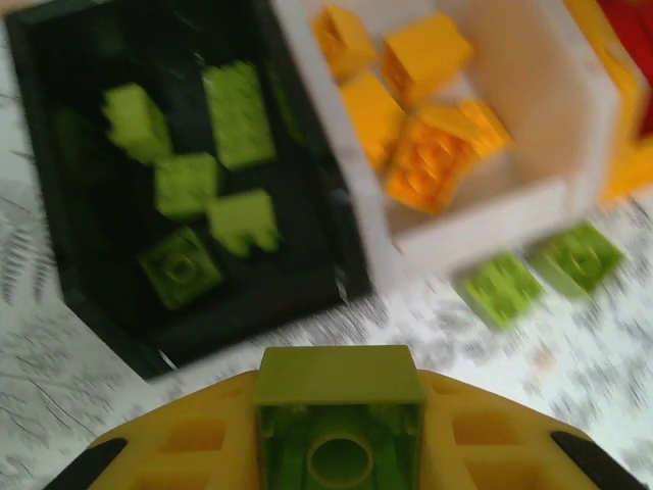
What depth does the camera see the spot at <102, 145> at? Roughly is fine. Answer in a sentence. From the lens, the spot at <102, 145> is about 215 mm away.
How far from the camera would you say the spot at <620, 94> is? Roughly is fine. Answer in a sentence. Looking through the camera, the spot at <620, 94> is about 165 mm away.
From this vantage point, how far off is the lime green lego at <338, 408>? Roughly is fine. Answer in a sentence. The depth of the lime green lego at <338, 408> is 74 mm.
Next, the distance between the spot at <420, 53> and the green brick at <337, 378>. Roughly is fine. Answer in a sentence. A straight line from the spot at <420, 53> to the green brick at <337, 378> would be 202 mm long.
